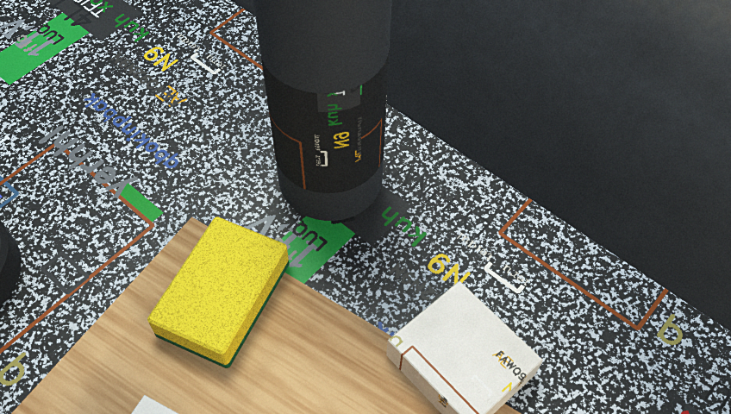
What is the distance between the camera and the spot at pixel column 488, row 367? Give it in mm. Answer in JSON.
Answer:
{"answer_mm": 530}
From where this photo was taken, how far away is the sponge at column 220, row 291? Give it in mm. Answer in JSON.
Answer:
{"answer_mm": 559}
Checking: how far is the box at column 462, row 354 from the sponge at column 220, row 291? Give it in mm. Answer in JSON.
Answer:
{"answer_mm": 180}
Can you tell how far the box at column 462, row 354 is from the camera? Give it in mm. Answer in JSON.
Answer:
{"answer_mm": 535}
How far does the spot at pixel column 221, row 355 lie from the point of view of this shot? Give it in mm. Answer in JSON.
Answer:
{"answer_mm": 537}
What is the depth value of the spot at pixel column 726, row 187? Give it in mm. Answer in JSON.
Answer:
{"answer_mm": 717}
